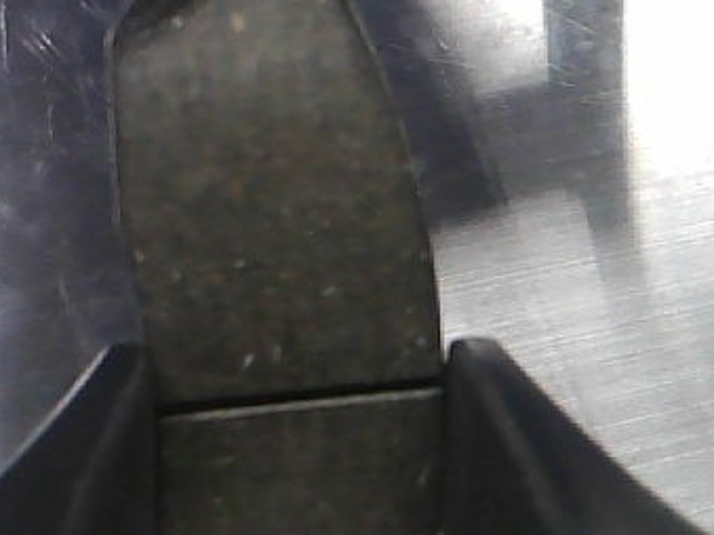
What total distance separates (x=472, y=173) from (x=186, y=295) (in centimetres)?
18.7

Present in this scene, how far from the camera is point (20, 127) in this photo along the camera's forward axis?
0.275 m

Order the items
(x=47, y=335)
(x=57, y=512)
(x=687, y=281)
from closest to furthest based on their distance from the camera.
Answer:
(x=57, y=512) → (x=47, y=335) → (x=687, y=281)

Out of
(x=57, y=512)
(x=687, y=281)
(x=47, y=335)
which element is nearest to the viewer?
(x=57, y=512)

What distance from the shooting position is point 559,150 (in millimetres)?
297

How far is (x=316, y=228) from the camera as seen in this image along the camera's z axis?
11.5cm

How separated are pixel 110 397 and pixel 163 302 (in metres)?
0.017

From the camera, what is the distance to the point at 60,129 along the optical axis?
27.7 centimetres

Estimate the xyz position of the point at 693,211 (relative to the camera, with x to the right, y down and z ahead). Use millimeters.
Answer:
(95, -16, 300)

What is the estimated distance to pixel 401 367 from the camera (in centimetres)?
12.1

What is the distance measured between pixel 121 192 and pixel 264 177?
0.016 meters

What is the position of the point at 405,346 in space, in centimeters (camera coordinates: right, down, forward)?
(0.5, 0.9, 12.1)

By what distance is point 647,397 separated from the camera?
289 millimetres

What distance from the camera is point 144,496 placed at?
105 millimetres

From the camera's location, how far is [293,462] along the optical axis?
0.401 ft

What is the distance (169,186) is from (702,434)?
21.6 centimetres

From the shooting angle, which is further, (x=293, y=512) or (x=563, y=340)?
(x=563, y=340)

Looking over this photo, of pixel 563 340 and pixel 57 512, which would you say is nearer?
pixel 57 512

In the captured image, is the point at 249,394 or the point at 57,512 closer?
the point at 57,512

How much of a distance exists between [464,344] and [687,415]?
19.2 cm

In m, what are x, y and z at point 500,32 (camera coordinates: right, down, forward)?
(0.042, -0.069, 0.301)

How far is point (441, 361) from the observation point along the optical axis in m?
0.122

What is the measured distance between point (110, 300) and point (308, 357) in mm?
164
